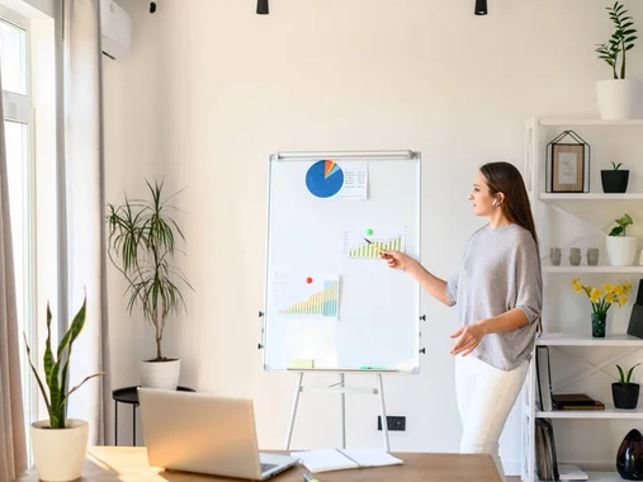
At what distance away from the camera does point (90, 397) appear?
13.7 ft

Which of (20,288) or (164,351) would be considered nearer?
(20,288)

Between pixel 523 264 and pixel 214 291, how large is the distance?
211cm

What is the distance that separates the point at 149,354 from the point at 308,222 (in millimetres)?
1314

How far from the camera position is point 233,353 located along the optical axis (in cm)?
500

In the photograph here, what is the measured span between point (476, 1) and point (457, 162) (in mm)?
849

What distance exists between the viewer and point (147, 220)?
489cm

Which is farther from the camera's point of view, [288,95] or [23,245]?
[288,95]

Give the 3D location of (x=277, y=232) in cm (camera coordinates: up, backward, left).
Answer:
(4, -436, 21)

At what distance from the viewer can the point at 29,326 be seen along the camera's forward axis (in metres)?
4.16

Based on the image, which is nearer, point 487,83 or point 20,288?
point 20,288

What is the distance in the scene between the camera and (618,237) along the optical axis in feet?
15.4

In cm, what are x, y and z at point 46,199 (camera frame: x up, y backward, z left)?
(19, -415, 126)

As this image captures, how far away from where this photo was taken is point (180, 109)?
16.3ft

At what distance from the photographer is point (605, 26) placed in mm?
4854

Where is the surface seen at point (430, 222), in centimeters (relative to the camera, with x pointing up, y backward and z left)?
(10, -492, -59)

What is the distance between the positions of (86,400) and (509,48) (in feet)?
9.30

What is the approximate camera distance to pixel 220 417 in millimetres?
2355

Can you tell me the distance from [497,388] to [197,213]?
2223 millimetres

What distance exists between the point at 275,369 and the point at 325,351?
247 mm

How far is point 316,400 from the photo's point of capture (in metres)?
4.96
